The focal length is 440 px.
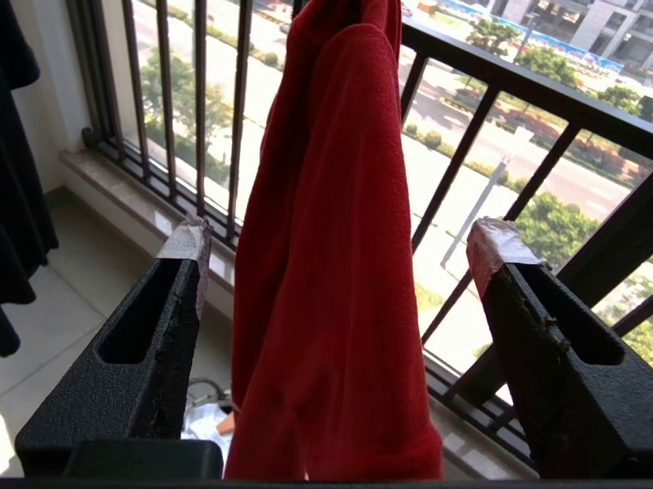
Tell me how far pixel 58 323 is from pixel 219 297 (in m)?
0.570

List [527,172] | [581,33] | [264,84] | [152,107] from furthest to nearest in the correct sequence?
[152,107], [264,84], [527,172], [581,33]

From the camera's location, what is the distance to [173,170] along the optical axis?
135.7cm

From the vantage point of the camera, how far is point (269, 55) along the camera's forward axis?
938 millimetres

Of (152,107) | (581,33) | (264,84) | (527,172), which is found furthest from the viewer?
(152,107)

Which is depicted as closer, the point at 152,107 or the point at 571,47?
the point at 571,47

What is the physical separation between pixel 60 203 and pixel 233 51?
1.214 m

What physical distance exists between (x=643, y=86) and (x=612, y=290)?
14.04 inches

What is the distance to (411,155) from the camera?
88.1 cm

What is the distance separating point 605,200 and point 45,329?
62.31 inches

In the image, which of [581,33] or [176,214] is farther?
[176,214]

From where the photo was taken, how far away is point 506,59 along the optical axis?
66.8 cm

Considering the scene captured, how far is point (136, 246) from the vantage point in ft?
5.477

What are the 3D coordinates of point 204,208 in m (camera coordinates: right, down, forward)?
(-0.385, -0.115, 1.367)

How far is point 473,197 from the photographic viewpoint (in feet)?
2.814

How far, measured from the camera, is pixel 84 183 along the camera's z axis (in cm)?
155.2

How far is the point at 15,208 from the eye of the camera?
731 mm

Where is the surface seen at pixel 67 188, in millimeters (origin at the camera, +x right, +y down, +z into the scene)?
(-1030, -224, 1691)

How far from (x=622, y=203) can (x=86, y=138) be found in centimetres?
158.4

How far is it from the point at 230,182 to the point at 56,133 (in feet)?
2.514

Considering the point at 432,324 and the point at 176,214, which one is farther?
the point at 176,214

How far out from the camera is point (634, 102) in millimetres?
619

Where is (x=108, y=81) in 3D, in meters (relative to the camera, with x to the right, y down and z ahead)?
(-0.683, -0.511, 1.337)
